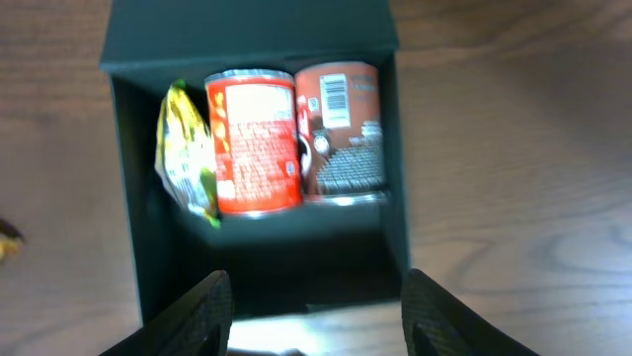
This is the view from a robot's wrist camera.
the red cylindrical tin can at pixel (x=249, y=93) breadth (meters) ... 0.061
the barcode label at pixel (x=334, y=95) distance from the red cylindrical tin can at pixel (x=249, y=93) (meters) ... 0.061
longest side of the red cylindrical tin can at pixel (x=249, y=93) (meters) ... 0.104
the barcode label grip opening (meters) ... 0.019
